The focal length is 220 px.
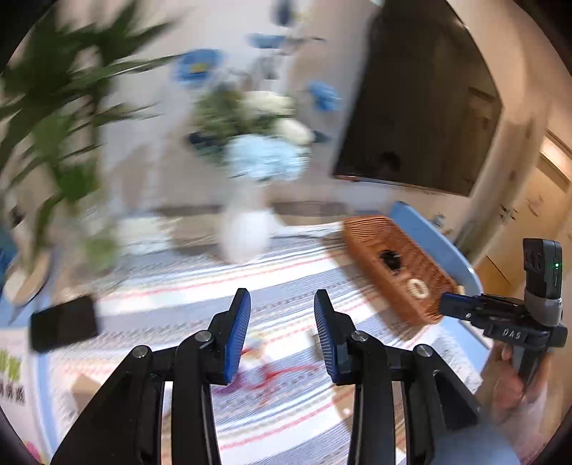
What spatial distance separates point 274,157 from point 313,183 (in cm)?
26.5

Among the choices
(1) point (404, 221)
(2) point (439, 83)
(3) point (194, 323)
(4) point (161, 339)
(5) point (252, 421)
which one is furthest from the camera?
(1) point (404, 221)

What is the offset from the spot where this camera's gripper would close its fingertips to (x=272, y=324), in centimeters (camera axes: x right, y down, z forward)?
(-1.8, 9.6, 18.5)

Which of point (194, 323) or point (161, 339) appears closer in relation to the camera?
point (161, 339)

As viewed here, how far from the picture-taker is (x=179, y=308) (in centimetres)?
29.4

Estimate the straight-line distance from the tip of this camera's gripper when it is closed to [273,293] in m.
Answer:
0.240

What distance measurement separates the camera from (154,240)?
36.8 cm

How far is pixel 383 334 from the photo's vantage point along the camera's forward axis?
335 millimetres

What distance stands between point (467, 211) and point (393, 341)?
1.688m

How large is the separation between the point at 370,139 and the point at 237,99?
0.248 metres

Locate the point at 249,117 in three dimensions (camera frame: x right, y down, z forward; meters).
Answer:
(-0.048, -0.165, 0.266)

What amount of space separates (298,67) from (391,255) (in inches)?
16.26

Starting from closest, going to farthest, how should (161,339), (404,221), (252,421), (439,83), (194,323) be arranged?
(252,421), (161,339), (194,323), (439,83), (404,221)

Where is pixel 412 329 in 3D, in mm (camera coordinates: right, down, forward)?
(250, 178, 352)

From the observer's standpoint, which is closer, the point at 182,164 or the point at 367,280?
the point at 182,164

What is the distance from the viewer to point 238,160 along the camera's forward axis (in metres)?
0.254

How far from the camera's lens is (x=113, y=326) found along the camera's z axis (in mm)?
232

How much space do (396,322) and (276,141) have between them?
37.5cm

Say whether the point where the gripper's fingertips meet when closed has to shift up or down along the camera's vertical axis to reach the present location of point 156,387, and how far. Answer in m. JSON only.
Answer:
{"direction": "down", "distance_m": 0.018}

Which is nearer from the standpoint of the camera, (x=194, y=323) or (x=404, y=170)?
(x=194, y=323)

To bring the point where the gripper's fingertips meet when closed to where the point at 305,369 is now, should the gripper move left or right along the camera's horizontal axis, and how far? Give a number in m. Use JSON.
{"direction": "right", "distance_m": 0.030}

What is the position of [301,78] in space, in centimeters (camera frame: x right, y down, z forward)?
(3.0, -28.9, 32.1)

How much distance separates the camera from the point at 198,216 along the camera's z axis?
40.8 centimetres

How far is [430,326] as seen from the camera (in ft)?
1.186

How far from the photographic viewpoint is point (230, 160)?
0.260m

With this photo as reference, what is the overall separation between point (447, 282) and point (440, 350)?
0.163 m

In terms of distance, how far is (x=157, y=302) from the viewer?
0.288m
